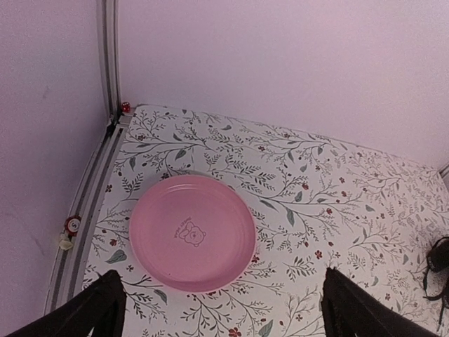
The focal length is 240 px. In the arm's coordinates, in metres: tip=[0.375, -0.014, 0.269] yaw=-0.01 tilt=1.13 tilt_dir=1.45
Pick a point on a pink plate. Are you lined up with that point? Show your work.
Pink plate: at (192, 227)
Where the gripper would land if lowered straight down: (181, 313)
Offset right in the picture ≈ 0.009 m
Offset up in the picture ≈ 0.136 m
Picture right, in the arm's axes = (cos(yaw), sin(yaw)) = (cos(-0.01), sin(-0.01)) = (1.000, -0.010)
Picture up, in the arm's axes = (-sin(yaw), cos(yaw)) = (0.010, 1.000)
Move = offset right · picture right + offset up · picture up = 0.009 · (1.000, -0.010) + 0.136 · (0.010, 1.000) = (0.010, 0.136) m
New position = tip + move = (0.375, -0.014) + (0.010, 0.136) = (0.385, 0.122) m
Distance to move = √(0.010² + 0.136²) = 0.136 m
Lined up (within 0.02 m)? 0.136 ≥ 0.02, so no
